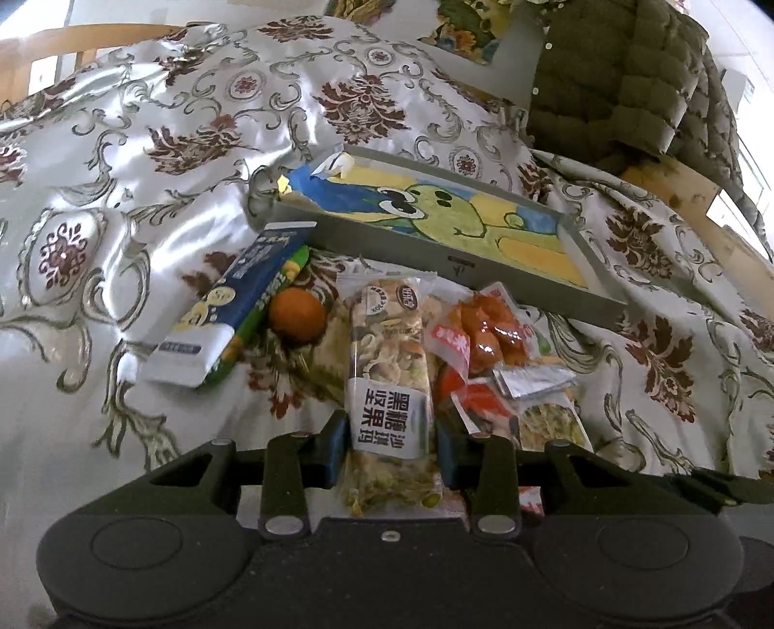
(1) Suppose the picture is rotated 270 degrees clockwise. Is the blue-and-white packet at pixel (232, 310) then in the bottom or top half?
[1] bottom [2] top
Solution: [1]
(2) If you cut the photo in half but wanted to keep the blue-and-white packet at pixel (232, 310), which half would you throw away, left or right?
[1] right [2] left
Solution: [1]
